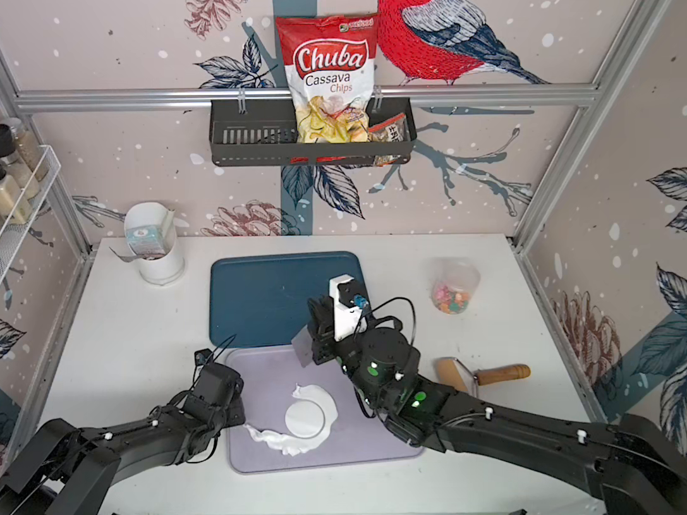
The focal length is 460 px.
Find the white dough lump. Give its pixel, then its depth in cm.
(292, 445), 86.8 cm
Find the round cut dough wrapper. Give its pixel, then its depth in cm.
(304, 419), 91.1 cm
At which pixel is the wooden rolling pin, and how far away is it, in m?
(452, 374), 0.956 m
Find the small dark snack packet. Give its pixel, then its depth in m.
(394, 129), 0.871 m
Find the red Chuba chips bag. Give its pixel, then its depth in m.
(328, 60), 0.806 m
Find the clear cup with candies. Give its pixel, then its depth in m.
(454, 284), 1.038 m
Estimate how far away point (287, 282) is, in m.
1.140
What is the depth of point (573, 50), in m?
0.911
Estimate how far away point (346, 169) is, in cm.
112.6
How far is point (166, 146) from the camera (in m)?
1.074
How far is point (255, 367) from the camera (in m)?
0.975
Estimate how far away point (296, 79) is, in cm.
83.2
